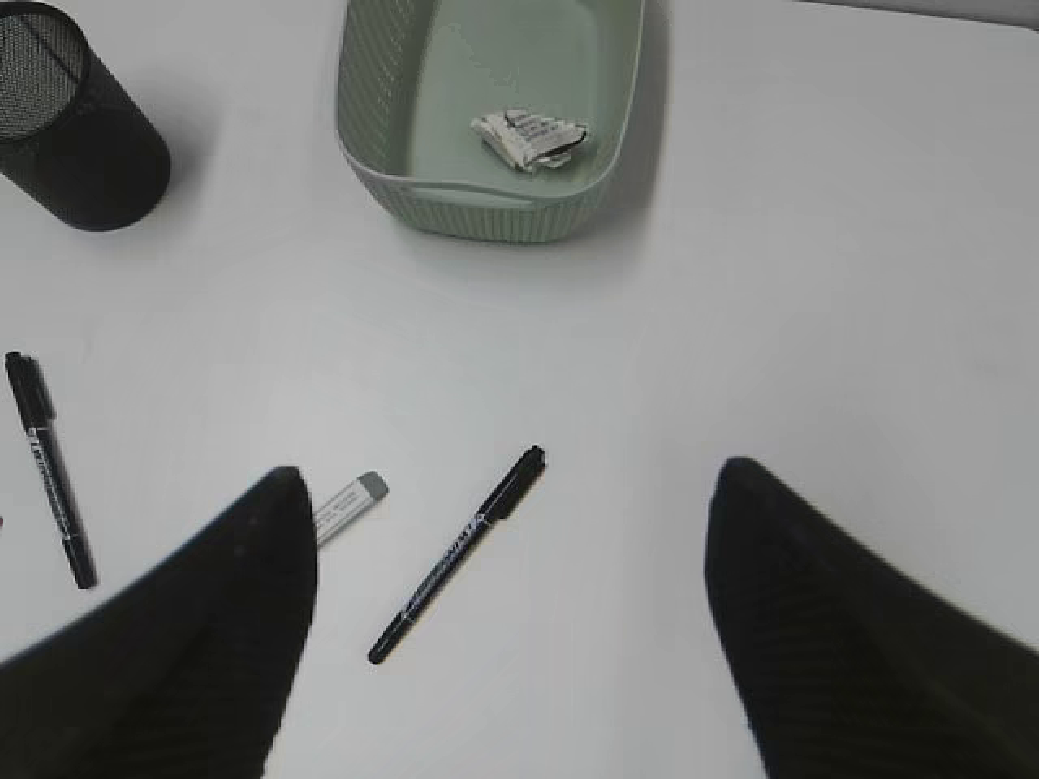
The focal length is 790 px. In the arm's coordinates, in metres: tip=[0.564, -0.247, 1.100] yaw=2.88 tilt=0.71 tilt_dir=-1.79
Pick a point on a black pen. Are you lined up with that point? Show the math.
Black pen: at (495, 510)
Where the gripper would land, going straight down: (522, 571)
Gap right in the picture ≈ -0.013 m
Gap up in the picture ≈ 0.031 m
Picture right, in the arm's axes = (cos(yaw), sin(yaw)) = (cos(2.88), sin(2.88)) = (-0.966, 0.259)
Picture up, in the arm's axes = (-sin(yaw), cos(yaw)) = (-0.259, -0.966)
Move = gap right × picture right + gap up × picture up = -0.013 × (-0.966, 0.259) + 0.031 × (-0.259, -0.966) = (0.005, -0.033) m
New position = tip + move = (0.564, -0.247) + (0.005, -0.033) = (0.569, -0.280) m
Length of the move = √(0.005² + (-0.033)²) = 0.033 m
Lined up (within 0.02 m)? 0.033 ≥ 0.02, so no
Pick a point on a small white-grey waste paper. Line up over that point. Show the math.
Small white-grey waste paper: at (531, 142)
Where the gripper would land, going straight down: (522, 571)
Gap right in the picture ≈ 0.008 m
Gap up in the picture ≈ 0.241 m
Picture right, in the arm's axes = (cos(yaw), sin(yaw)) = (cos(2.88), sin(2.88)) = (-0.966, 0.259)
Picture up, in the arm's axes = (-sin(yaw), cos(yaw)) = (-0.259, -0.966)
Move = gap right × picture right + gap up × picture up = 0.008 × (-0.966, 0.259) + 0.241 × (-0.259, -0.966) = (-0.070, -0.231) m
New position = tip + move = (0.564, -0.247) + (-0.070, -0.231) = (0.494, -0.478) m
Length of the move = √((-0.070)² + (-0.231)²) = 0.241 m
Lined up before moving (within 0.02 m)? 0.241 ≥ 0.02, so no
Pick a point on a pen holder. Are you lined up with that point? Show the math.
Pen holder: at (81, 146)
Where the gripper would land, going straight down: (522, 571)
Gap right in the picture ≈ -0.218 m
Gap up in the picture ≈ 0.206 m
Picture right, in the arm's axes = (cos(yaw), sin(yaw)) = (cos(2.88), sin(2.88)) = (-0.966, 0.259)
Picture up, in the arm's axes = (-sin(yaw), cos(yaw)) = (-0.259, -0.966)
Move = gap right × picture right + gap up × picture up = -0.218 × (-0.966, 0.259) + 0.206 × (-0.259, -0.966) = (0.157, -0.255) m
New position = tip + move = (0.564, -0.247) + (0.157, -0.255) = (0.721, -0.502) m
Length of the move = √(0.157² + (-0.255)²) = 0.299 m
Lined up (within 0.02 m)? 0.299 ≥ 0.02, so no
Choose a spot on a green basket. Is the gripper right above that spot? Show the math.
Green basket: at (427, 65)
Where the gripper would land, going straight down: (522, 571)
Gap right in the picture ≈ -0.056 m
Gap up in the picture ≈ 0.305 m
Picture right, in the arm's axes = (cos(yaw), sin(yaw)) = (cos(2.88), sin(2.88)) = (-0.966, 0.259)
Picture up, in the arm's axes = (-sin(yaw), cos(yaw)) = (-0.259, -0.966)
Move = gap right × picture right + gap up × picture up = -0.056 × (-0.966, 0.259) + 0.305 × (-0.259, -0.966) = (-0.025, -0.309) m
New position = tip + move = (0.564, -0.247) + (-0.025, -0.309) = (0.539, -0.556) m
Length of the move = √((-0.025)² + (-0.309)²) = 0.310 m
Lined up (within 0.02 m)? 0.310 ≥ 0.02, so no
